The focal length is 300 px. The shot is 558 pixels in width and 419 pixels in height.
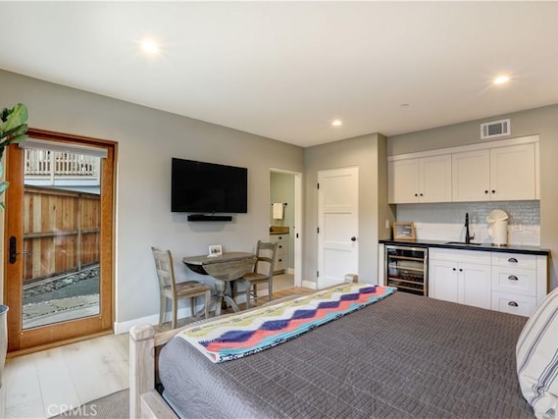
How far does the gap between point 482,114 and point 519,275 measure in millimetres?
1823

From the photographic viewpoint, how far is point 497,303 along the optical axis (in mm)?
3240

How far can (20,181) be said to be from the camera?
2.62m

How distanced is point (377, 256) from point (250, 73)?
9.61 feet

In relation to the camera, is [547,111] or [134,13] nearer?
[134,13]

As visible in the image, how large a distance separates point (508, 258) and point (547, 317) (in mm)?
2530

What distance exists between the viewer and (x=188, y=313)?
3514 mm

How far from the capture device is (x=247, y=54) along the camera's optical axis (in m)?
2.17

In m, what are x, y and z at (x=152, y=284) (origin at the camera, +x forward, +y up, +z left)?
(3.27, -0.82, 1.39)

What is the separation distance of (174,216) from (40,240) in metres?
1.23

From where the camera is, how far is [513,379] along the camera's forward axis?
1.10 meters

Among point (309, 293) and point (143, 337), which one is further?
point (309, 293)

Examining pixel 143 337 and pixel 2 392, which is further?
pixel 2 392

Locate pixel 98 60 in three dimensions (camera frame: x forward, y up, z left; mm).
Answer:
(2276, 1143, 1383)

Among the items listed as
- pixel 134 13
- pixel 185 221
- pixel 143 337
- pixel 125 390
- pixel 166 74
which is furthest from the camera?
pixel 185 221

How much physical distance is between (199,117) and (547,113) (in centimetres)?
386

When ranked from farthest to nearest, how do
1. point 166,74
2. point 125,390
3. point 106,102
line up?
point 106,102
point 166,74
point 125,390

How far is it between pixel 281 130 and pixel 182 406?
11.5 feet

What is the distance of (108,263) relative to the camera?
3.09m

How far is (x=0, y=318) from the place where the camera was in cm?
199

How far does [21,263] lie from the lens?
104 inches

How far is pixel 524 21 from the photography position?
5.90 feet

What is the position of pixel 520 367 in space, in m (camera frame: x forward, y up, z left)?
(1.09, -0.58, -0.89)
